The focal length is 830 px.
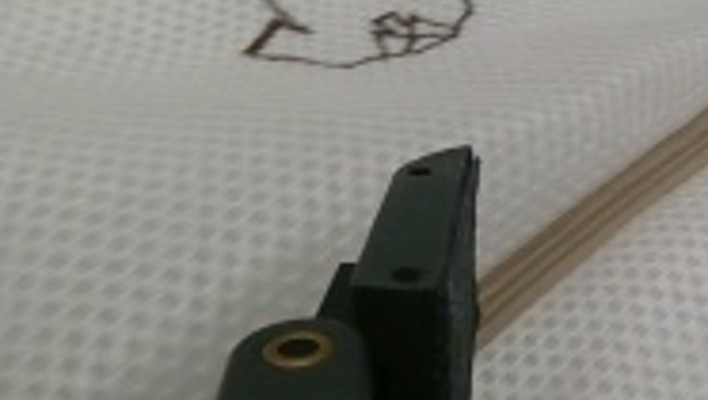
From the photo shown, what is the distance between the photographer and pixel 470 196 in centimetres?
10.1

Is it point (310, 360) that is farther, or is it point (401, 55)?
point (401, 55)

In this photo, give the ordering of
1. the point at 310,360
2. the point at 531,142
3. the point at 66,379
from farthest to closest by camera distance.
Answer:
the point at 531,142 > the point at 66,379 > the point at 310,360

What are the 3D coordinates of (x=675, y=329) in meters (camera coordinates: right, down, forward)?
(0.062, 0.025, 0.151)

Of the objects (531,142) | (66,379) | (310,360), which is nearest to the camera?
(310,360)

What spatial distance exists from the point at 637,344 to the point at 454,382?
0.081 meters

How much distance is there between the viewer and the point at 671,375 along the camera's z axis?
14.6cm

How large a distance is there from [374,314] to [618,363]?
0.087 metres

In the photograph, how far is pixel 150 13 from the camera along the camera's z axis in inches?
8.27

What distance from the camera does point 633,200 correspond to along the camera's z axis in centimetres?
17.1

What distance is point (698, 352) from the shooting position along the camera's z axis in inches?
5.82

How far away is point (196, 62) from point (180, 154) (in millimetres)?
41

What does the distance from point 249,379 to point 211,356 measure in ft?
0.191

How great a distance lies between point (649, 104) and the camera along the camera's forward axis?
0.182 meters

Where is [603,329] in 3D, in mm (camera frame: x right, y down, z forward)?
(48, 25, 152)

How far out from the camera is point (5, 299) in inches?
5.27

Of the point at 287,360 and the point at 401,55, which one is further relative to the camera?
the point at 401,55

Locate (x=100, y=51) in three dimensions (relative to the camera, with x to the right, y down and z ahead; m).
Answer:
(-0.055, -0.034, 0.202)

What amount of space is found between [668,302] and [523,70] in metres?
0.067

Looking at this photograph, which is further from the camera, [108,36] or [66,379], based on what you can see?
[108,36]

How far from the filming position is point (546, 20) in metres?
0.215

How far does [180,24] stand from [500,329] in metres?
0.110

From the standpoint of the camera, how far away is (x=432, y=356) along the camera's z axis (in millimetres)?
76
